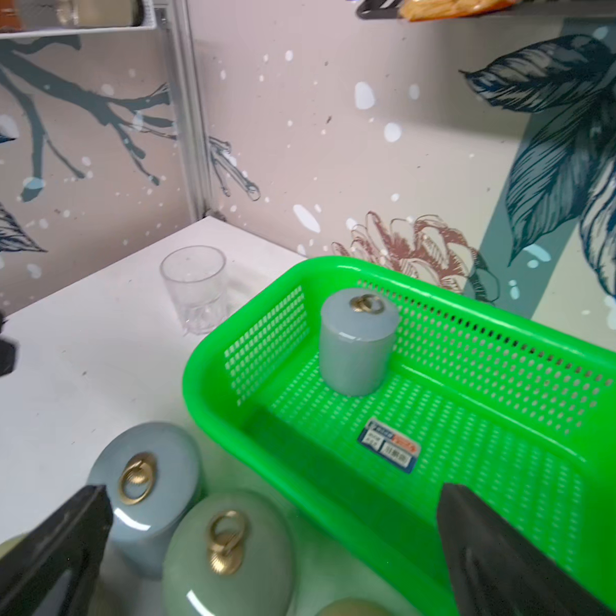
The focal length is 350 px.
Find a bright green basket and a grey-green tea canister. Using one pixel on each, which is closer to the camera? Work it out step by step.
Bright green basket: at (585, 445), depth ≈ 31.8 cm
Grey-green tea canister: at (229, 557), depth ≈ 19.8 cm
Comparison: 19.8 < 31.8
Answer: grey-green tea canister
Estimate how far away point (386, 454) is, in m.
0.33
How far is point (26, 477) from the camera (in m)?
0.33
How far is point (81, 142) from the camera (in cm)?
55.7
